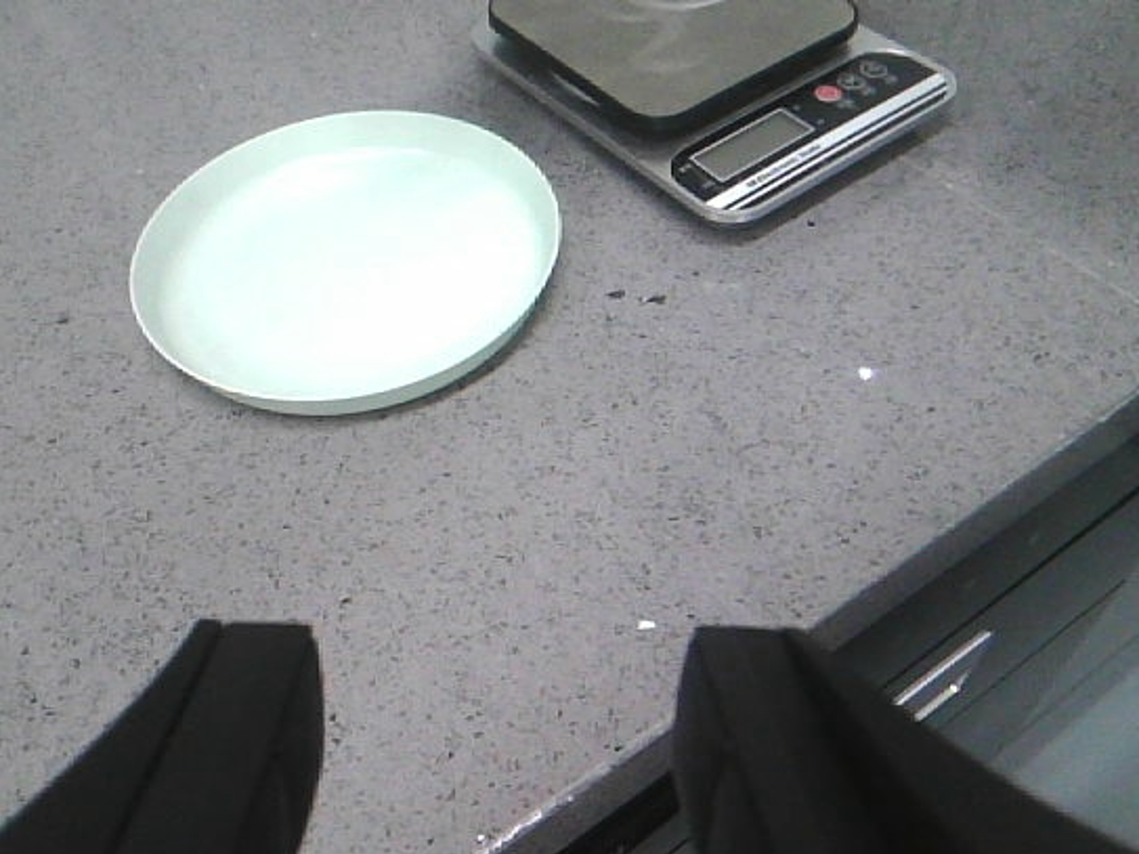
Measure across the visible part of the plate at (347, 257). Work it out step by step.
Physical size ≈ 18.1 cm
Edge pixels: (129, 291), (562, 236)
Size in pixels = √((562 − 129)² + (291 − 236)²) = 436 px
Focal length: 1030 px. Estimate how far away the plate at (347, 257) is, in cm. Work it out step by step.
Depth = focal length × physical size / size in pixels = 1030 × 18.1 / 436 = 42.8 cm
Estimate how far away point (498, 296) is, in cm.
42.8
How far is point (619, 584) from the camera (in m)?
0.35
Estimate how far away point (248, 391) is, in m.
0.39
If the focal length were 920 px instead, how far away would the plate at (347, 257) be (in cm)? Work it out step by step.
Depth = focal length × physical size / size in pixels = 920 × 18.1 / 436 = 38.2 cm
